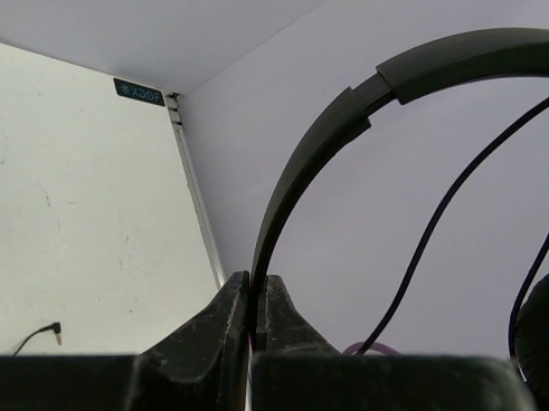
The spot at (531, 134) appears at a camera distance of 23.3 inches.
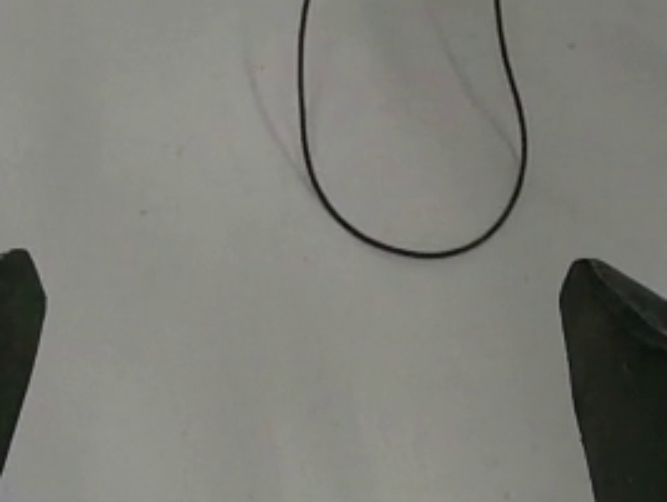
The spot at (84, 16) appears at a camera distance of 18.1 inches.
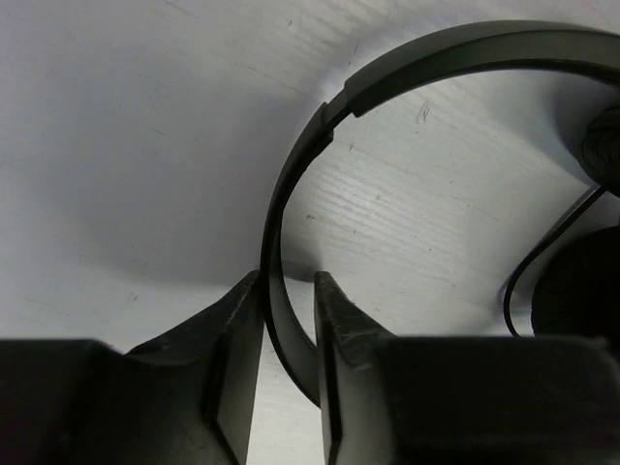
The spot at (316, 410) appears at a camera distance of 7.9 inches.
